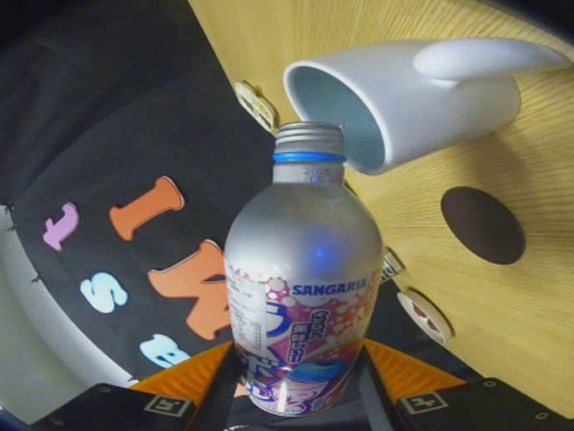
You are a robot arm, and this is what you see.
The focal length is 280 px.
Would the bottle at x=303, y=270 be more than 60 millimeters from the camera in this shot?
yes
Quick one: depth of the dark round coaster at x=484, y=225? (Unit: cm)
19.7
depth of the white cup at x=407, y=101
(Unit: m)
0.079
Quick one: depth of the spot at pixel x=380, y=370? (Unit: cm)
9.7
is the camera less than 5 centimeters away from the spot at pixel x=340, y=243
no
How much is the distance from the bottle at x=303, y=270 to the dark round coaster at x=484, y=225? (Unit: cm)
20.1
